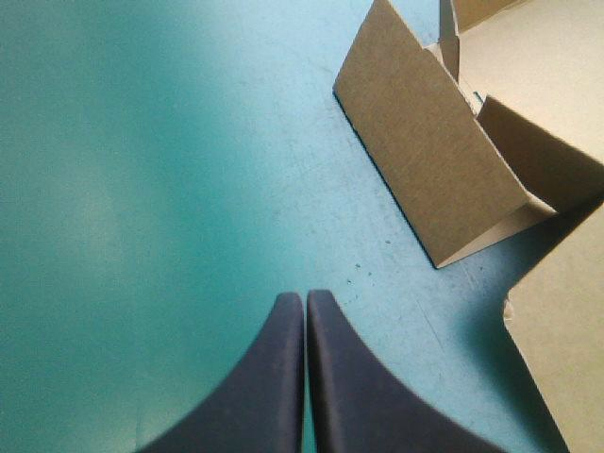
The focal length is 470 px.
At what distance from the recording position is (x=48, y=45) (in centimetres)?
47.7

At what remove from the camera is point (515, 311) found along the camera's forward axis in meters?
0.282

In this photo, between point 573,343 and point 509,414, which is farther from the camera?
point 509,414

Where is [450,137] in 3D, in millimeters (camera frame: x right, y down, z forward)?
(97, -42, 298)

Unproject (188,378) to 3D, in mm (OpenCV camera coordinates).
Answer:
(-80, 128, 342)

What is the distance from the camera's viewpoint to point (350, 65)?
379mm

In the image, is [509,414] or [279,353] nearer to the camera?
[279,353]

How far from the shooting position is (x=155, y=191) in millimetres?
403

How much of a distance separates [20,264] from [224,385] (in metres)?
0.381

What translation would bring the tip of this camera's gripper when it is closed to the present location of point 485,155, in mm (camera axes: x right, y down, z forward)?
(108, -60, 155)

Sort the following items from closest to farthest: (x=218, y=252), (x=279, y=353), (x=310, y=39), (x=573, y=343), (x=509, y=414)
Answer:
1. (x=279, y=353)
2. (x=573, y=343)
3. (x=509, y=414)
4. (x=218, y=252)
5. (x=310, y=39)

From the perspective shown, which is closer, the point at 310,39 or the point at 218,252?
the point at 218,252

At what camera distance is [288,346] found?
0.290ft

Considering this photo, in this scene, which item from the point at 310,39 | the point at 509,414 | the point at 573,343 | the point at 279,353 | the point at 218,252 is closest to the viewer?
the point at 279,353

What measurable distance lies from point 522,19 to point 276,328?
44.0 centimetres

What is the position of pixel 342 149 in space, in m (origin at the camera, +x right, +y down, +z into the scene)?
(0.038, -0.046, 0.400)

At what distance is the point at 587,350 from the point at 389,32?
0.232 meters

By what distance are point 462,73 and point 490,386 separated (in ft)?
0.848

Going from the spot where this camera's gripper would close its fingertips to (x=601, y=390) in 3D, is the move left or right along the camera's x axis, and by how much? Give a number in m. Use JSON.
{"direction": "right", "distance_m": 0.167}

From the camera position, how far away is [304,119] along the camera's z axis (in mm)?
416

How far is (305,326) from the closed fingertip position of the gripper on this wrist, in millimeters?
21

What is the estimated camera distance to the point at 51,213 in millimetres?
404

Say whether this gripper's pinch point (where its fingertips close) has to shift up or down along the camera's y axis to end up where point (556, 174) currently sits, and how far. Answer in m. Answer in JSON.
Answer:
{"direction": "up", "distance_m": 0.051}

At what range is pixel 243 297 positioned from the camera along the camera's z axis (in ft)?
1.183

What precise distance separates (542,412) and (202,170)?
0.311 metres

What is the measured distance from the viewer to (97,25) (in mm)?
481

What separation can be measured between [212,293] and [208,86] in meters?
0.196
